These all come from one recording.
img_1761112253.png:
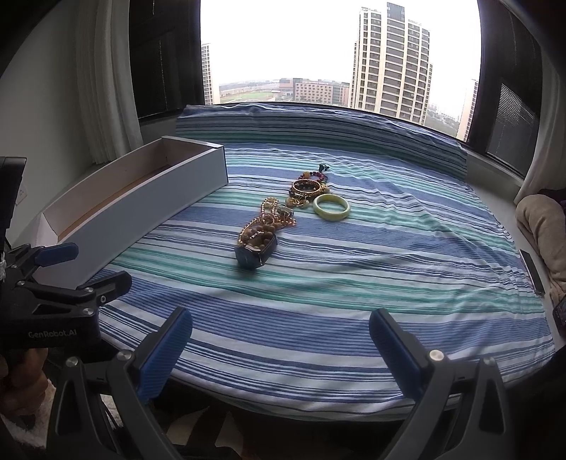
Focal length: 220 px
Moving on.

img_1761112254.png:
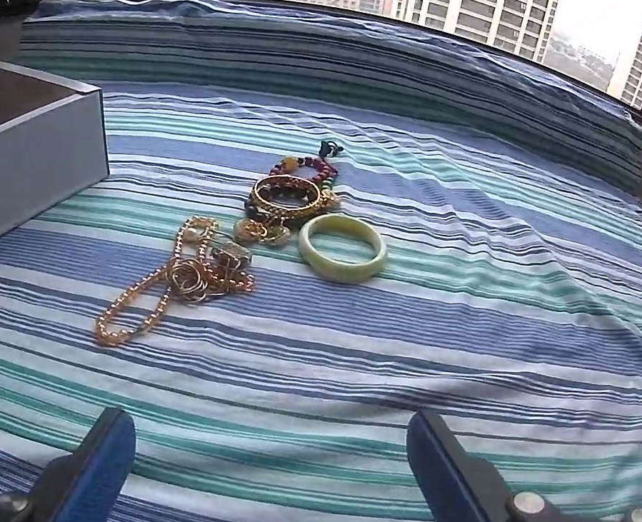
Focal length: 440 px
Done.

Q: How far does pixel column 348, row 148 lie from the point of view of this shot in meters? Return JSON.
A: {"value_m": 0.541}
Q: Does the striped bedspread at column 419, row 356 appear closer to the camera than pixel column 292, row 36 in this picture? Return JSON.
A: {"value": true}
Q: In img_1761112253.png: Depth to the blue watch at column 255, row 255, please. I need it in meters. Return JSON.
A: {"value_m": 0.303}
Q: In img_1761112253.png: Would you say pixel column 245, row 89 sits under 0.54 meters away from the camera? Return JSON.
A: {"value": false}
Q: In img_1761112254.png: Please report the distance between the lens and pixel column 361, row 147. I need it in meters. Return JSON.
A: {"value_m": 0.550}
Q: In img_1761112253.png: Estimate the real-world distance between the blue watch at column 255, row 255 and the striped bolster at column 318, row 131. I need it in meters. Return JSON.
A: {"value_m": 0.581}
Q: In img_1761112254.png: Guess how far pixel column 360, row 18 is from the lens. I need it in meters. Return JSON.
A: {"value_m": 0.694}
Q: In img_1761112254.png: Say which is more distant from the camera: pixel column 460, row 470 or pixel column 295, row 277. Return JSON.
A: {"value": "pixel column 295, row 277"}
